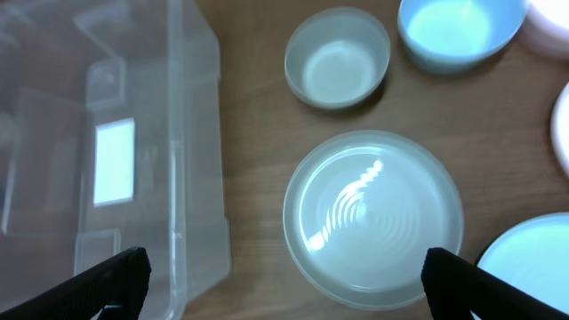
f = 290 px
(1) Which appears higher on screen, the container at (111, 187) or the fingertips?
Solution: In the photo, the container at (111, 187) appears higher than the fingertips.
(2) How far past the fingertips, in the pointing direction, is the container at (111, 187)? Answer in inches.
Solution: Still 11.9in.
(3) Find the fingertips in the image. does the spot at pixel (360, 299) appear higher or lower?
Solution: In the image, the spot at pixel (360, 299) appears lower than the fingertips.
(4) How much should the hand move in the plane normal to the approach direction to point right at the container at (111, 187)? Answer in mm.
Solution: Move 259mm left and 147mm down.
